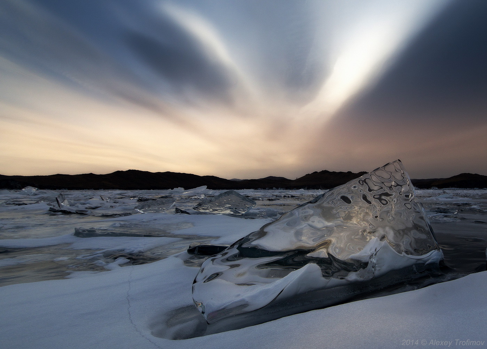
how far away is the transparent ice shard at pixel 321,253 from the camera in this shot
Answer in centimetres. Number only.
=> 93.6
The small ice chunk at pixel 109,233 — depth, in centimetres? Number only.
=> 190.7
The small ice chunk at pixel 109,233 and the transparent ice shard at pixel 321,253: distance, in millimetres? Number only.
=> 1533
